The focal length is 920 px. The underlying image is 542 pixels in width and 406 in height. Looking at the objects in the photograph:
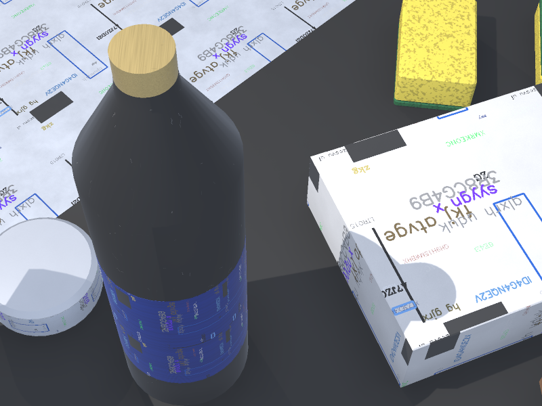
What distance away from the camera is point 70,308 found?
0.65 m

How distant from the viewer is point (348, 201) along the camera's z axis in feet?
2.17

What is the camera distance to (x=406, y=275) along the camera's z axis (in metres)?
0.63

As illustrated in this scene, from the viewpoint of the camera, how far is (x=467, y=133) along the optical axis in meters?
0.70

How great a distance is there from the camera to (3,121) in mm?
1975

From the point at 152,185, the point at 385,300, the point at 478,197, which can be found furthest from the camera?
the point at 478,197

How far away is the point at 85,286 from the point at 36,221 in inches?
2.68

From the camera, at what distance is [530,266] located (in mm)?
634

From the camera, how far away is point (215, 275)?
50.9 centimetres

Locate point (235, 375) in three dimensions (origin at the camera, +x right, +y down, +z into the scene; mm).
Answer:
(-25, 121, 645)

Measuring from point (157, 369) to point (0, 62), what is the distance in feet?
5.33

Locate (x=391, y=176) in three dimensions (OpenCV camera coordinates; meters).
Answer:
(0.088, -0.019, 0.676)

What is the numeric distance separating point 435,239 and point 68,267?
262 mm

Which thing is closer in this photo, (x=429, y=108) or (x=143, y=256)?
(x=143, y=256)

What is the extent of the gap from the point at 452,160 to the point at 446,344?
14.5cm

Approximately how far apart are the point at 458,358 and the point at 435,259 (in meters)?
0.07

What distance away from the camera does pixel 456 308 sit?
616 millimetres

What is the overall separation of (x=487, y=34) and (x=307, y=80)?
0.577ft

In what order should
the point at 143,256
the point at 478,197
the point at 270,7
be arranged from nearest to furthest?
the point at 143,256 → the point at 478,197 → the point at 270,7

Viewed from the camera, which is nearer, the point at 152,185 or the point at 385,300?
the point at 152,185

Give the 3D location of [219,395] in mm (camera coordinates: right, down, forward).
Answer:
(-36, 135, 646)

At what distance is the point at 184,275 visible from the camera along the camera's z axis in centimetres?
49.3

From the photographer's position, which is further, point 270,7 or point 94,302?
point 270,7
